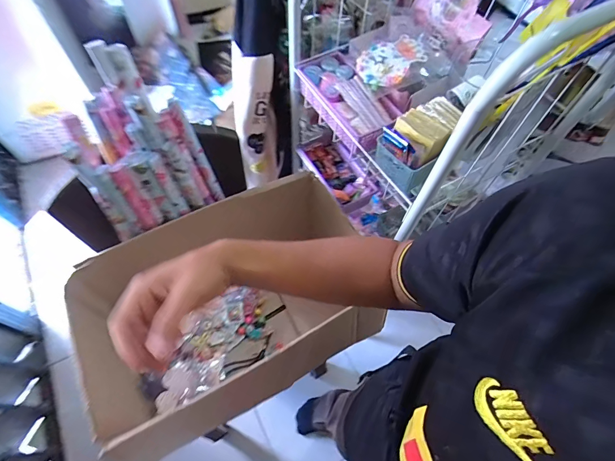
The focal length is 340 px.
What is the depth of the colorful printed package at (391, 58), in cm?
71.6
